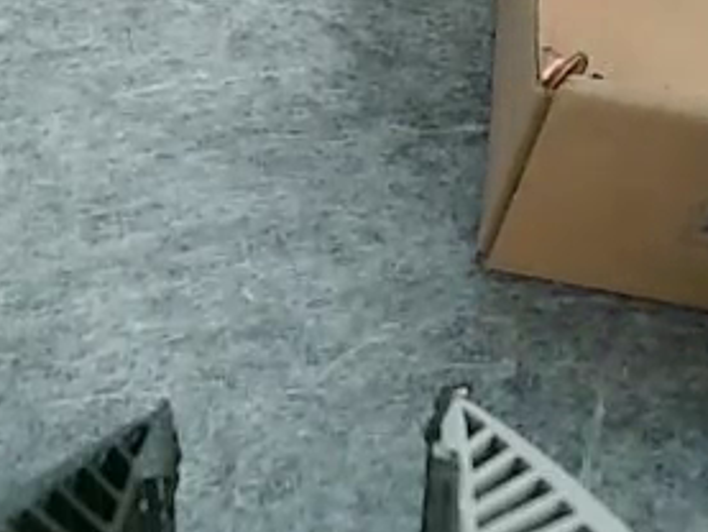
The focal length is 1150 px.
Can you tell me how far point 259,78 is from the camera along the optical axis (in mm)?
265

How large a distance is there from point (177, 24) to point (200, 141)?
3.9 centimetres

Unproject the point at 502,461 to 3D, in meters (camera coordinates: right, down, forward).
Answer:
(0.015, 0.019, 0.117)

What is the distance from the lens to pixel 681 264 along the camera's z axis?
227mm

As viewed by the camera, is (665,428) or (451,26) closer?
(665,428)

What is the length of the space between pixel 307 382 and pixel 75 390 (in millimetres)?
44

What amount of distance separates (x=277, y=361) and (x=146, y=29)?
96 millimetres

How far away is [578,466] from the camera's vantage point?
0.702ft

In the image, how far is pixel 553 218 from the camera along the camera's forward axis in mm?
220

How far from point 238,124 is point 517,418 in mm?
90

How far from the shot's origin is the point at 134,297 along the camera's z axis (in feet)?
0.736

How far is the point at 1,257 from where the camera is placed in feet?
0.741

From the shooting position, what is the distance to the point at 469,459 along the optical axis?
117mm

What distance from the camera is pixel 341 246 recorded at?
9.38 inches

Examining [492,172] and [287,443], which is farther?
[492,172]

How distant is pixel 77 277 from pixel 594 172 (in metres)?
0.100

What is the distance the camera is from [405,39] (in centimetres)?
27.9

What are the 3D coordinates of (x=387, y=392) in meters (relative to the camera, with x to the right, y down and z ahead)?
(0.006, 0.024, 0.219)

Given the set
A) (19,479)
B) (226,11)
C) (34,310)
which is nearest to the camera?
(19,479)

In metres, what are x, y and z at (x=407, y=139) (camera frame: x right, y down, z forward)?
(0.012, -0.028, 0.259)

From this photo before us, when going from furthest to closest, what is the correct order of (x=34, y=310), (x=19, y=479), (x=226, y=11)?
(x=226, y=11) > (x=34, y=310) > (x=19, y=479)

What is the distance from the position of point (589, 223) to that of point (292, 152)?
0.068 metres

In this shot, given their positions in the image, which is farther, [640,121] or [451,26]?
[451,26]
